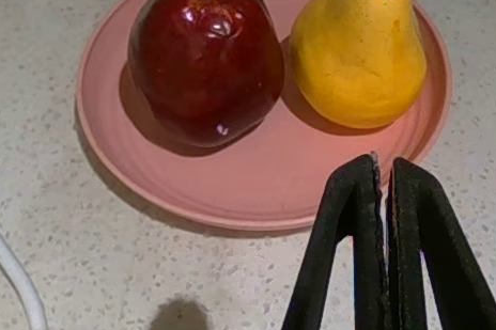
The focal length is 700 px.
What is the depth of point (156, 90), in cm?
32.0
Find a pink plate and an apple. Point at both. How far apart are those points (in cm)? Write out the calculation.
Pink plate: at (246, 187), depth ≈ 35.5 cm
Apple: at (207, 69), depth ≈ 31.0 cm
Difference in the image plane ≈ 5.2 cm
Depth difference = 35.5 - 31.0 = 4.5 cm
Total distance = √(difference in the image plane² + depth difference²) = √(5.2² + 4.5²) = 6.9 cm
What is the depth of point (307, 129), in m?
0.374
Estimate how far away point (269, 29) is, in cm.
32.4
